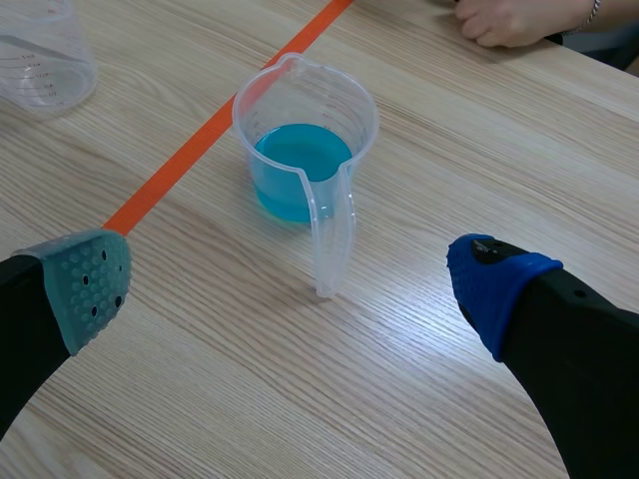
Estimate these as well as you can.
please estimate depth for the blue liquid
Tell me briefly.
Roughly 31.3 cm from the viewpoint.

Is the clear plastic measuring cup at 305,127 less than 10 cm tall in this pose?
yes

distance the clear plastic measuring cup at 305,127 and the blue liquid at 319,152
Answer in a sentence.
It's about 2.3 cm.

